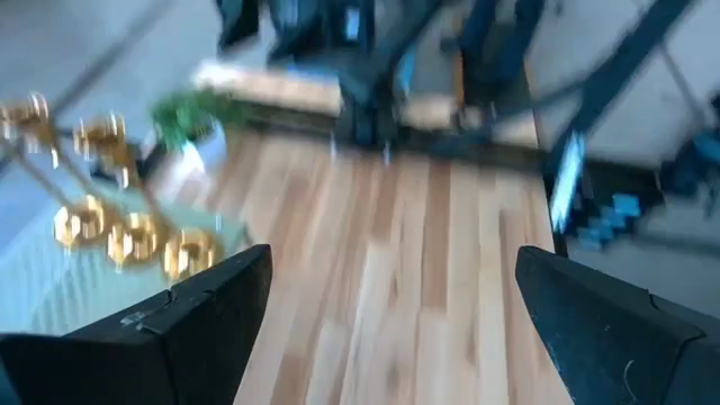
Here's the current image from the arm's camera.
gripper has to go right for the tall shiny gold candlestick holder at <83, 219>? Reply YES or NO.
NO
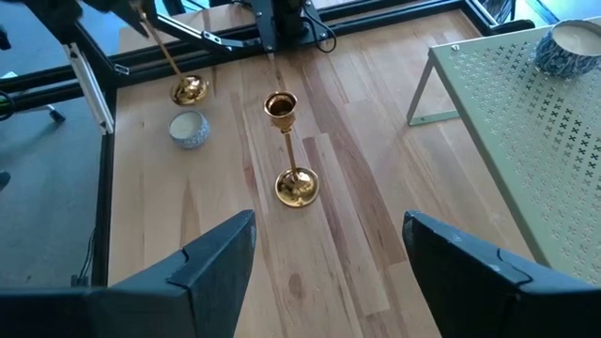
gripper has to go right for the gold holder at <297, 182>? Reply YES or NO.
NO
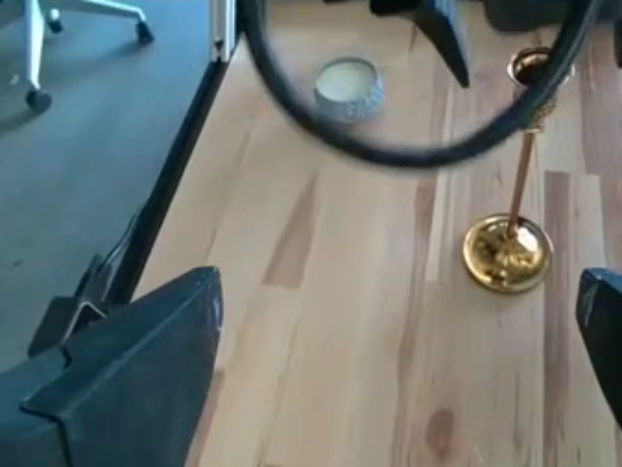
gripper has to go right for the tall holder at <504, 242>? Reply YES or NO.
YES
